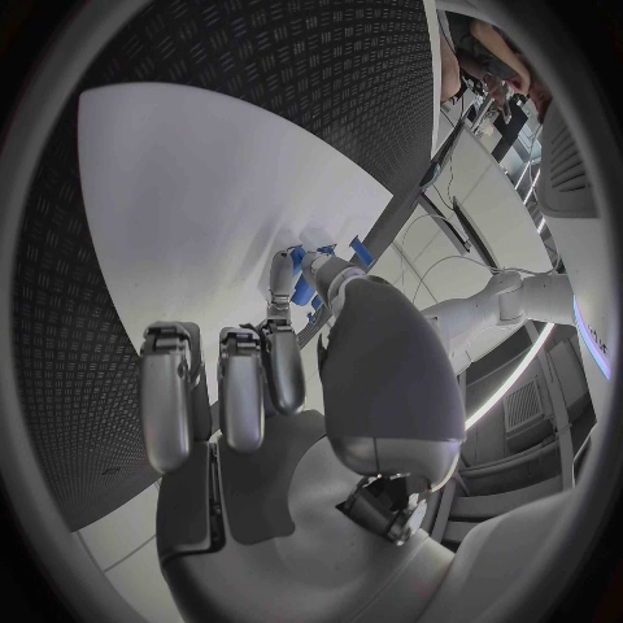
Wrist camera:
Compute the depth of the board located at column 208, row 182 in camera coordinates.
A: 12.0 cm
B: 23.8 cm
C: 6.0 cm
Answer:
C
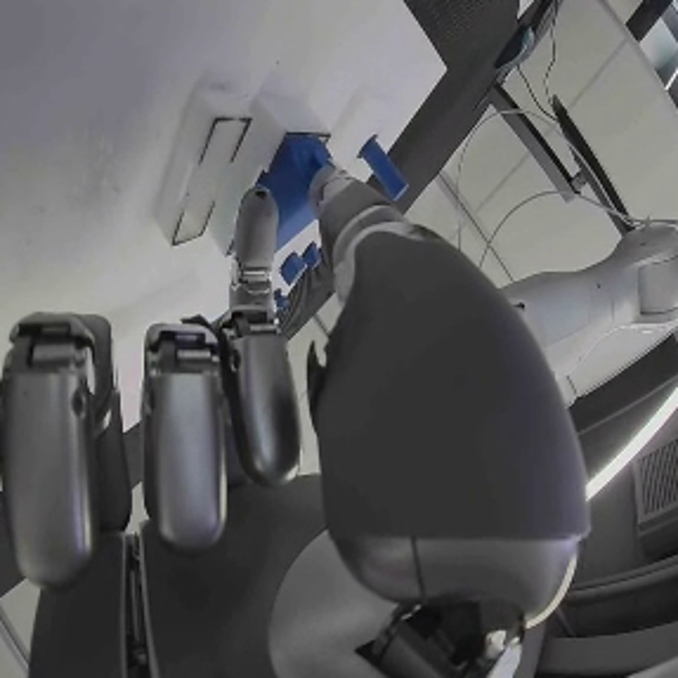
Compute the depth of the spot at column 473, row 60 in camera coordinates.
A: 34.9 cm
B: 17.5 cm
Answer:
A
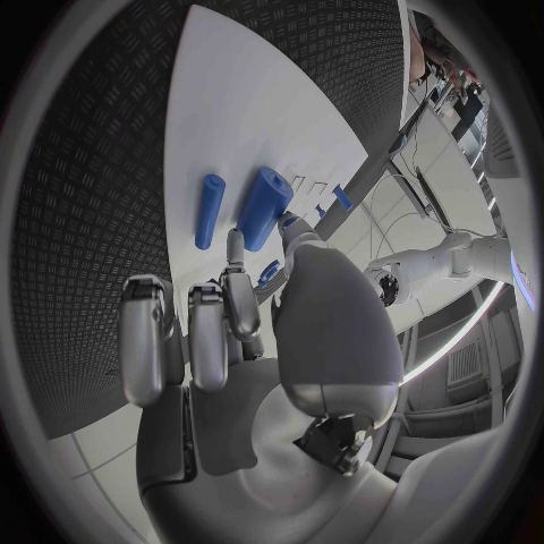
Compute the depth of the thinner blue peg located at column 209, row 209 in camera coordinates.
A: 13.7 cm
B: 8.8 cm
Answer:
B
